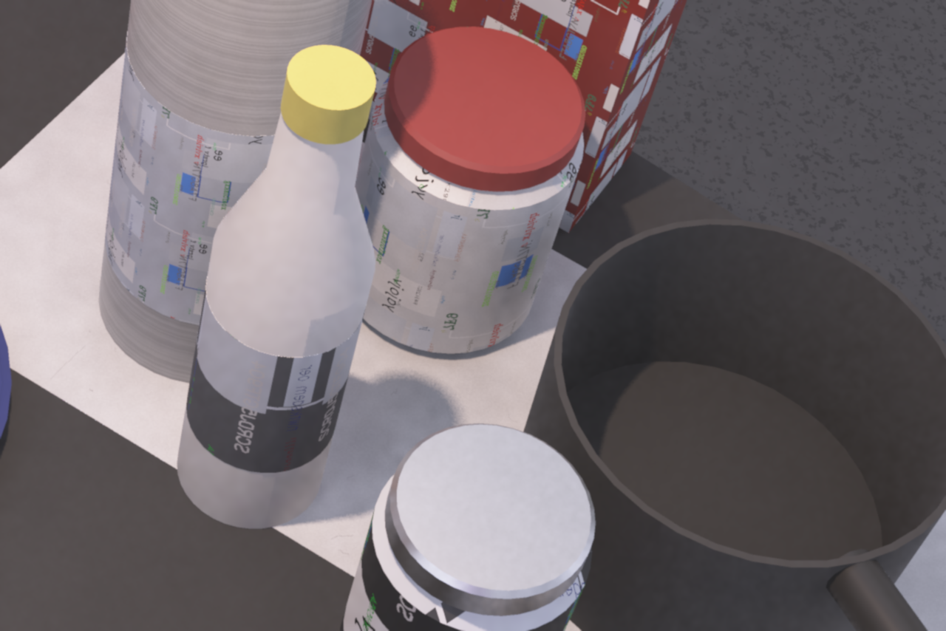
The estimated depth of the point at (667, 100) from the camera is 215.5 centimetres.
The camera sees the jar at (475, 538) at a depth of 77.1 centimetres.
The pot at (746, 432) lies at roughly 100.4 centimetres from the camera.
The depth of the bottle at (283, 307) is 82.0 centimetres.
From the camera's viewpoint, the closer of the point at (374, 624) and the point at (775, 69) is the point at (374, 624).
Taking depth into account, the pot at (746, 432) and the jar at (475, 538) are 26.2 centimetres apart.
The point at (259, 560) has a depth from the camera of 92.0 centimetres.
